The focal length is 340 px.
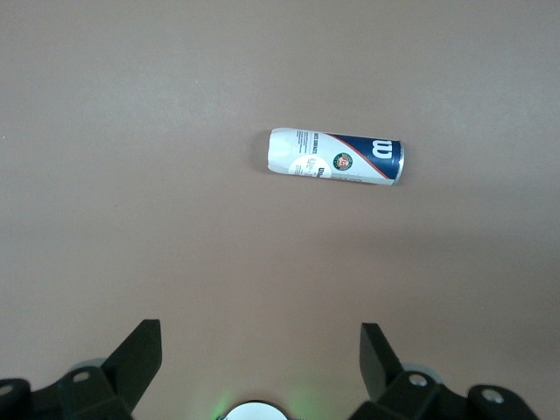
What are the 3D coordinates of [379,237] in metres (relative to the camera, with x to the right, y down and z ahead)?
(0.180, 0.044, 0.633)

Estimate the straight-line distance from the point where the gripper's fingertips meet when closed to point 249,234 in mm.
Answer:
479

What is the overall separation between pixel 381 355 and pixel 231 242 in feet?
1.768

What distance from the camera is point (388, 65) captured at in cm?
56.6

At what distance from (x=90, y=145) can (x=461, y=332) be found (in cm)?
79.4

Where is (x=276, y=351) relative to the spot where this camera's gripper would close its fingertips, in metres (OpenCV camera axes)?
(-0.002, 0.220, 0.529)

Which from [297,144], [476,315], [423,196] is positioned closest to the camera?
[297,144]

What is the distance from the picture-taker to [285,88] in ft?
1.901

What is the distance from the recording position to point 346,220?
0.628 metres

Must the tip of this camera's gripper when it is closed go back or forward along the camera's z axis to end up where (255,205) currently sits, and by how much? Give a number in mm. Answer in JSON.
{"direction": "forward", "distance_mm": 462}

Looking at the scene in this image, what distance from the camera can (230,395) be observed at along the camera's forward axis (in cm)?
72.3

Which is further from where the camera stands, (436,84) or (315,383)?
(315,383)

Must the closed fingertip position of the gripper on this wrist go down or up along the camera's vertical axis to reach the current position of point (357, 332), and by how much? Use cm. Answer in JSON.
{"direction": "down", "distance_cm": 17.5}

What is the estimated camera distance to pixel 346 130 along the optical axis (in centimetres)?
59.2

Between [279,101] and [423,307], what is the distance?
478 mm

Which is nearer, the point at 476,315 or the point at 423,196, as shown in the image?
the point at 423,196

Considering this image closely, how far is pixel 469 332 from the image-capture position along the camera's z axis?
671 millimetres

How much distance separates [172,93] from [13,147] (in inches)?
12.47

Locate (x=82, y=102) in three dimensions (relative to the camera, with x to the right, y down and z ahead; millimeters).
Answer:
(-354, -197, 595)

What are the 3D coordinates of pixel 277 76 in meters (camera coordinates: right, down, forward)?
(-0.008, -0.233, 0.575)

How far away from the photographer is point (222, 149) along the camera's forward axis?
0.606m

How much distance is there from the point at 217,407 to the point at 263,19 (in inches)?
30.26

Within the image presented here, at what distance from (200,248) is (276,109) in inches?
11.55

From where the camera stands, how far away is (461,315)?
2.174 ft

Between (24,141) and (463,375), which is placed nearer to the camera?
(24,141)

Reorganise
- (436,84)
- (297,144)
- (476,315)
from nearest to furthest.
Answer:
(297,144)
(436,84)
(476,315)

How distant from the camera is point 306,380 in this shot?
0.707 metres
